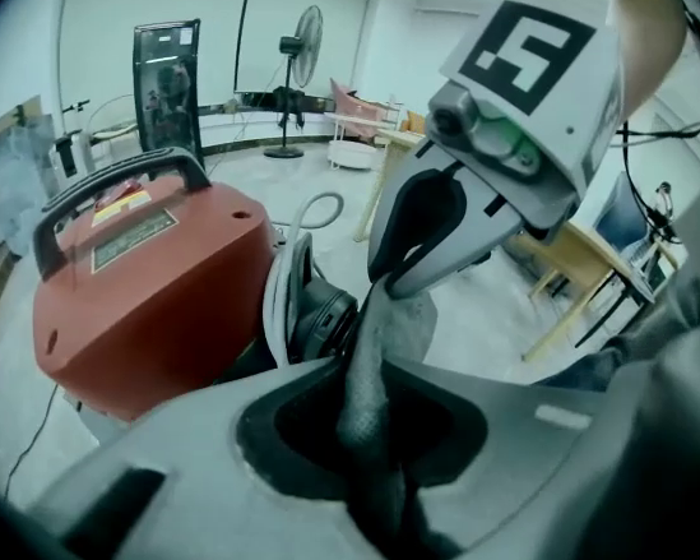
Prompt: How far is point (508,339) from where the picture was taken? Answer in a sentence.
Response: The depth is 0.61 m.

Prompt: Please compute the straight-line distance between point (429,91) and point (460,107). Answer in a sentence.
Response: It comes to 3.99 m.

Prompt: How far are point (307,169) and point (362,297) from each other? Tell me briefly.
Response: ~1.33 m

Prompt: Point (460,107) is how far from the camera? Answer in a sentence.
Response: It's roughly 0.07 m from the lens.

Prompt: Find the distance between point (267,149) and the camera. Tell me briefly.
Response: Around 1.68 m.

